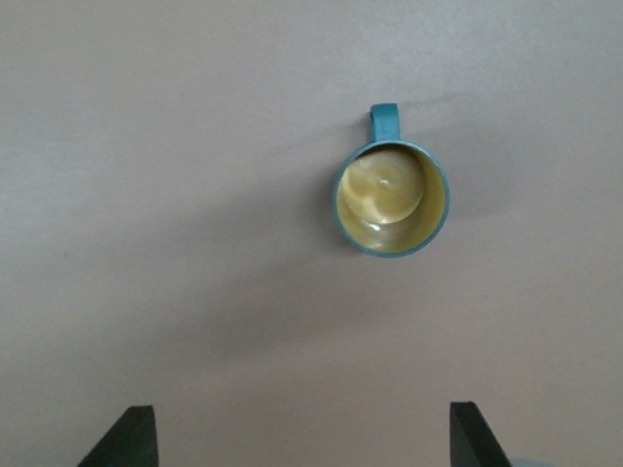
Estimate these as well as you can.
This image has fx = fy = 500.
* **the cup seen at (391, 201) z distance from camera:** 43.7 cm
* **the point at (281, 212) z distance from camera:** 45.0 cm
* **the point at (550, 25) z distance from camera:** 39.3 cm
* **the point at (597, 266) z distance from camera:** 43.4 cm
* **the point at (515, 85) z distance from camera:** 40.6 cm
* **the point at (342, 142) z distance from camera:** 43.1 cm
